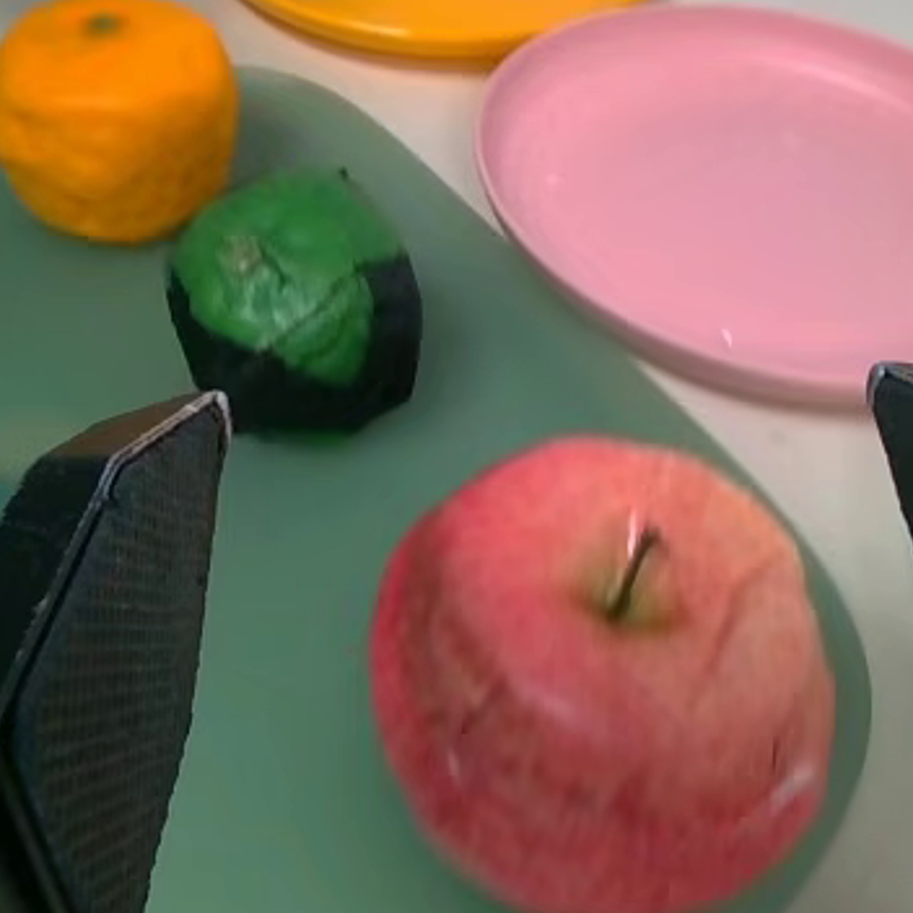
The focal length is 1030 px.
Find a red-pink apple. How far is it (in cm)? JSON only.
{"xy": [603, 686], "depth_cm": 14.1}
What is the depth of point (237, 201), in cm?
22.3
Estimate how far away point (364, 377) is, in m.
0.227
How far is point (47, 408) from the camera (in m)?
0.251
